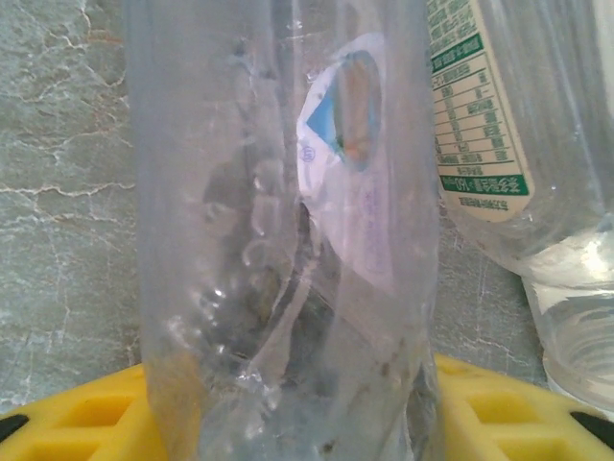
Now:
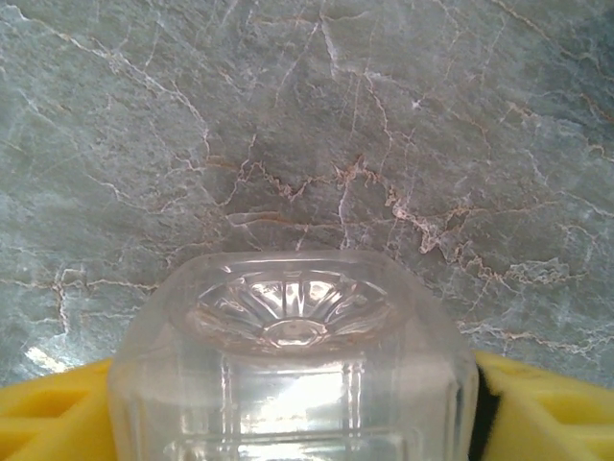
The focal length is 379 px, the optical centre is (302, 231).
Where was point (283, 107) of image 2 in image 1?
out of view
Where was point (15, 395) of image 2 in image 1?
on the gripper
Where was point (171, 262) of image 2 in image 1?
[60, 158]
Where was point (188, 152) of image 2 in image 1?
[65, 27]
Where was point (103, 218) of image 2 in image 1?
out of view
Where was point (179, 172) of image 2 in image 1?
[57, 51]
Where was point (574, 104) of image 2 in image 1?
out of view
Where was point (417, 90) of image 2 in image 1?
out of view
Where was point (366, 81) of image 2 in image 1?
out of view
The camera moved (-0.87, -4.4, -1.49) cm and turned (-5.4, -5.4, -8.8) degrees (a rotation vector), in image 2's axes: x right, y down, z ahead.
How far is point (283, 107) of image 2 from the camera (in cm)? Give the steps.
In image 1: out of view, so can't triangulate
Depth by eye ≈ 10.7 cm
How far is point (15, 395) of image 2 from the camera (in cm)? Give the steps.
In image 1: it moves with the camera, so can't triangulate
Depth by eye ≈ 7.1 cm
